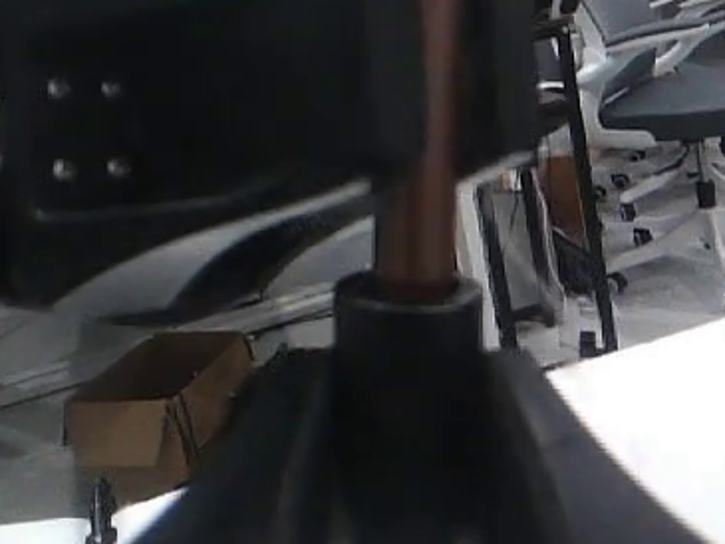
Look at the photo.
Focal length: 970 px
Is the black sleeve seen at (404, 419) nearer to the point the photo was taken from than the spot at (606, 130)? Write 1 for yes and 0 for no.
1
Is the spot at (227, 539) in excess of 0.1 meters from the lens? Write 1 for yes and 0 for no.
0
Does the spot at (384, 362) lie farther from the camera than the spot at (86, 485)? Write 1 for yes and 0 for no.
0
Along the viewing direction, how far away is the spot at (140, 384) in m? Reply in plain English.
The camera is separated from the spot at (140, 384) by 2.28 meters.
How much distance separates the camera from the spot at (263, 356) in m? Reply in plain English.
The spot at (263, 356) has a depth from the camera of 2.75 meters.
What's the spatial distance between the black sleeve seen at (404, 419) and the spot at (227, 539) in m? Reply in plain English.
The 3D distance between the black sleeve seen at (404, 419) and the spot at (227, 539) comes to 0.03 meters.
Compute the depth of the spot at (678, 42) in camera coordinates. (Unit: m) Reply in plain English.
The spot at (678, 42) is at a depth of 2.52 meters.
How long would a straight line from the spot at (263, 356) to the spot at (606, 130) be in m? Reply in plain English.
Measured in 3D, the distance from the spot at (263, 356) to the spot at (606, 130) is 1.12 meters.
